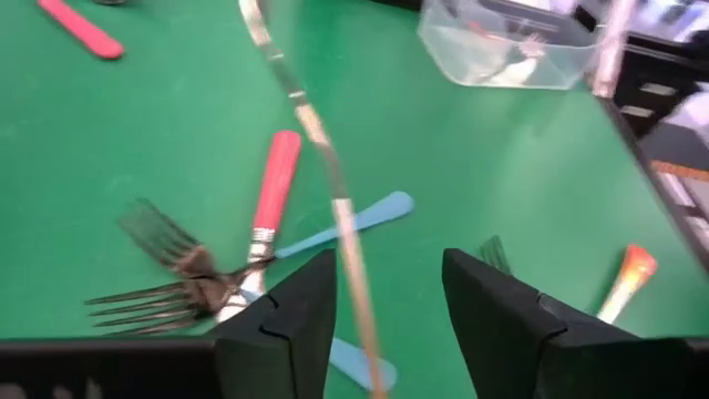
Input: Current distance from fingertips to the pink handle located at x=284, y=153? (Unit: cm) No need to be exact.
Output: 18
